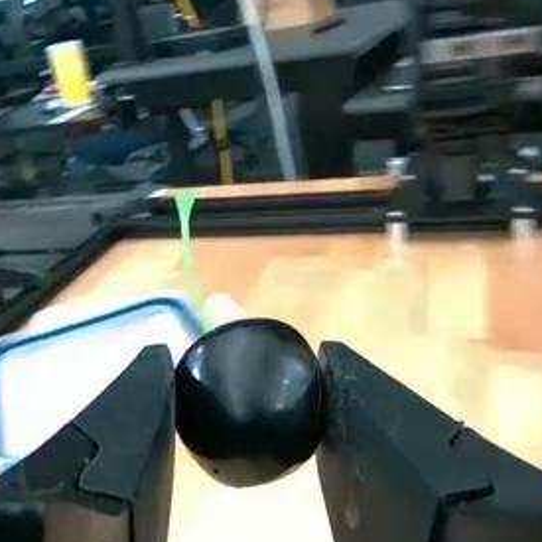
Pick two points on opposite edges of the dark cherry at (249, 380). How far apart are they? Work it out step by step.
Actual span ≈ 2.4 cm
Opposite edges: (249, 320), (249, 485)
Apparent span = 485 − 320 = 165 px
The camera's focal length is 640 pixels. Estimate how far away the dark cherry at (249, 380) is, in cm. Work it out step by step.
Depth = focal length × actual span / apparent span = 640 × 2.4 / 165 = 9.3 cm
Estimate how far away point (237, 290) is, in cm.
57.0
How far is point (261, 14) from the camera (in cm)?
106.9
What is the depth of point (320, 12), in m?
1.112
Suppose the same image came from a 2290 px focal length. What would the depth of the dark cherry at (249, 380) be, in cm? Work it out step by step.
Depth = focal length × actual span / apparent span = 2290 × 2.4 / 165 = 33.3 cm
